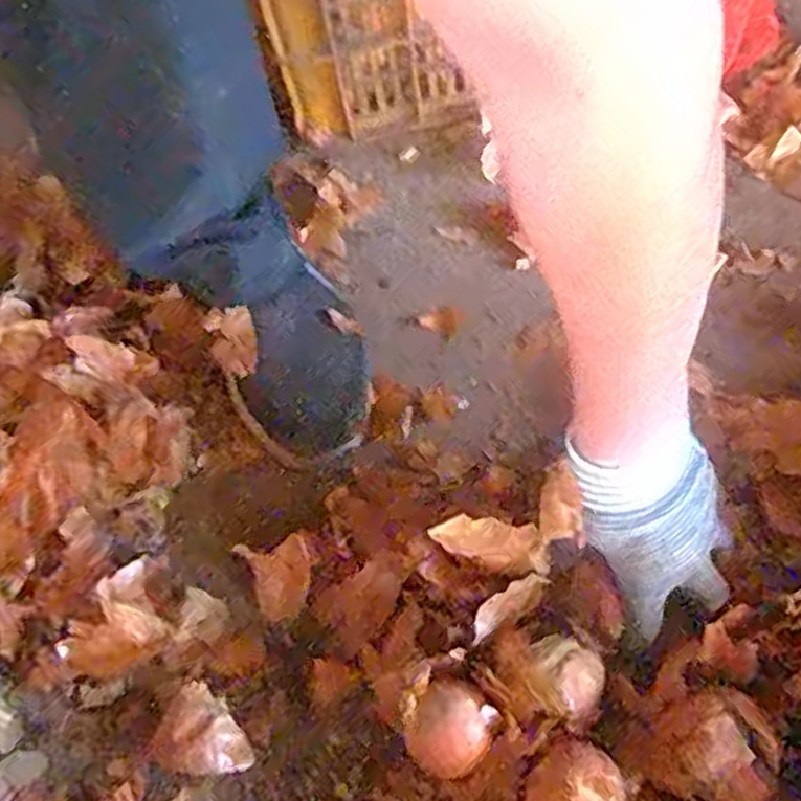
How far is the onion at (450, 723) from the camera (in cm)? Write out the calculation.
Opposite edges: (472, 687), (427, 774)
True size ≈ 5.9 cm
Size in the image = √((472 - 427)² + (774 - 687)²) = 98 px
Focal length ≈ 820 px
Distance from the camera = focal length · true size / size in the image = 820 · 5.9 / 98 = 49.4 cm
